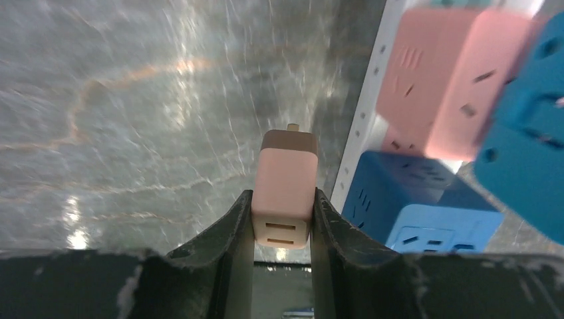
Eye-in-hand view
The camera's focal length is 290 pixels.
Q1. Going by depth from the camera, is the spot at pixel 465,28 the nearer one relative to the spot at pixel 179,119? Yes or no?
A1. yes

Q2. Please compute the straight-line distance between the spot at pixel 134,135 and the spot at pixel 224,172. Measure in inches. Just the number.
A2. 2.6

Q3. How far do you reckon the spot at pixel 395,208 is from the spot at pixel 465,28? Measure in inches. Just the number.
A3. 3.2

